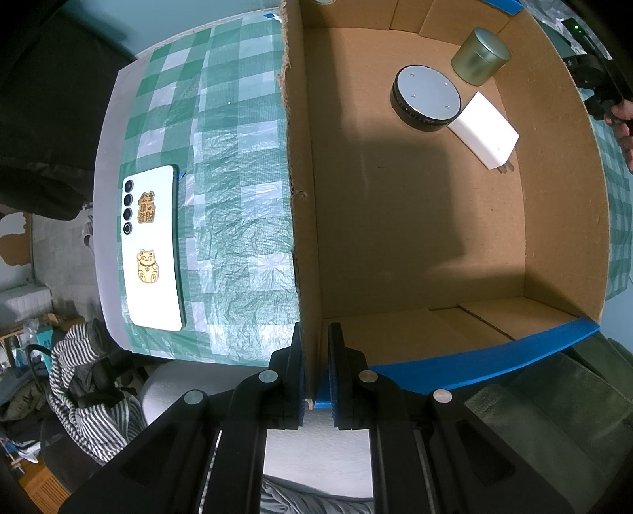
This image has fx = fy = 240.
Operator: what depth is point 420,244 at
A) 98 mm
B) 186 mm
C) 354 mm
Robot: B) 186 mm
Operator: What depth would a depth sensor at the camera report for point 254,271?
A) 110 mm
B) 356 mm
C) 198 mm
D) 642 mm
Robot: C) 198 mm
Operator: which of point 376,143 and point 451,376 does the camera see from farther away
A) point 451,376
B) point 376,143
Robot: B) point 376,143
